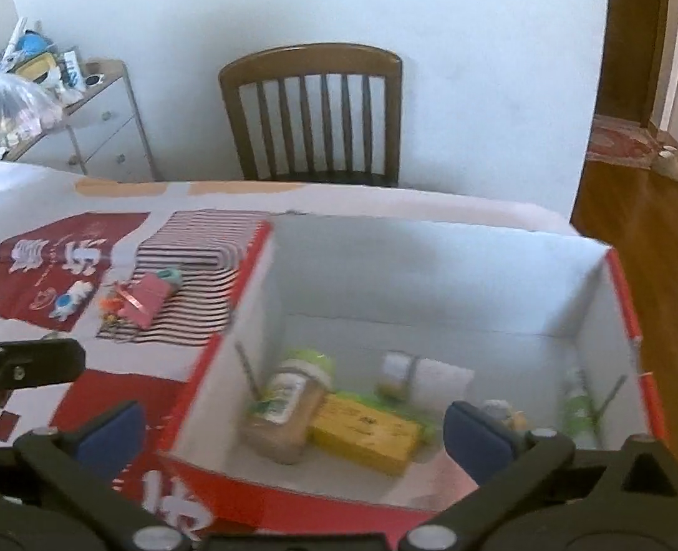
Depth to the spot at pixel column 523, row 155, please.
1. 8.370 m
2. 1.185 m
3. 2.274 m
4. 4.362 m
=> 2. 1.185 m
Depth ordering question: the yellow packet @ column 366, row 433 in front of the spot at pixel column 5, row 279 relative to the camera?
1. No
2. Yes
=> 2. Yes
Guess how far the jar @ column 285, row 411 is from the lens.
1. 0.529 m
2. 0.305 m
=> 2. 0.305 m
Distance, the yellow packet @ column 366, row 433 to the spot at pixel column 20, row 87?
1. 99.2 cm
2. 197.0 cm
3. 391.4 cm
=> 1. 99.2 cm
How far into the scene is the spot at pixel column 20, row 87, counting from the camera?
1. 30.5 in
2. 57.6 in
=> 1. 30.5 in
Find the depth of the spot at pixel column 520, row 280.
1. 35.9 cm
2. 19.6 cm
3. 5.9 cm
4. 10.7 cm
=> 1. 35.9 cm
